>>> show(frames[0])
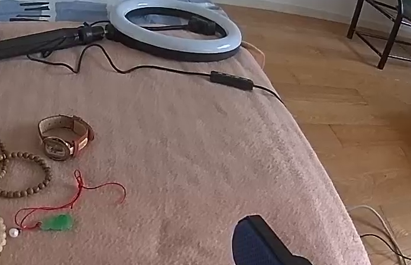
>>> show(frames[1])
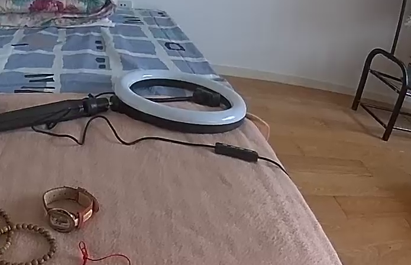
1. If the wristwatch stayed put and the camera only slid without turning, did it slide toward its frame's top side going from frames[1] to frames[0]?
no
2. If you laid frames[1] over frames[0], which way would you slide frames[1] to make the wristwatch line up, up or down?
up
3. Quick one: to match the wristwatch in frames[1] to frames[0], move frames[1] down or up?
up
